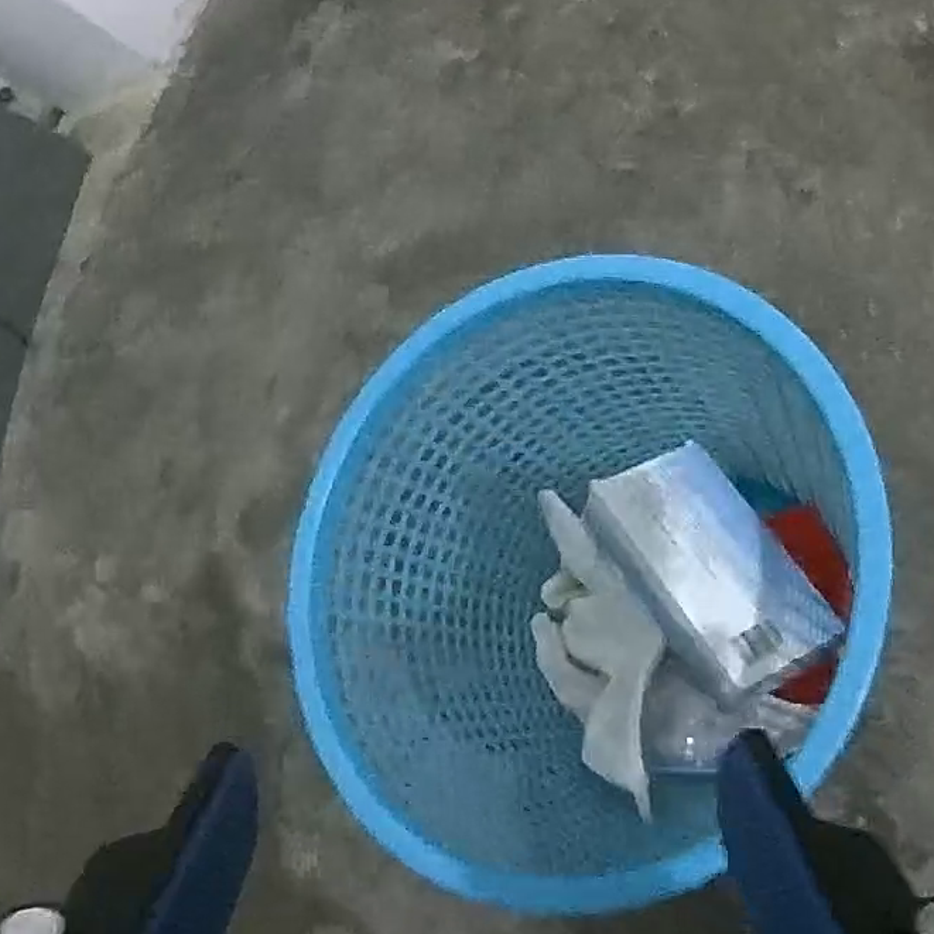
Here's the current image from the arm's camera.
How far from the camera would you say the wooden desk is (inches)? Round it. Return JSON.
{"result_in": null}

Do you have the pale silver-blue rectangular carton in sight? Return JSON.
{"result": true}

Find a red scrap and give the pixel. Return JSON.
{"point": [816, 554]}

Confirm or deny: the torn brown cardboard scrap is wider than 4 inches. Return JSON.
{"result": null}

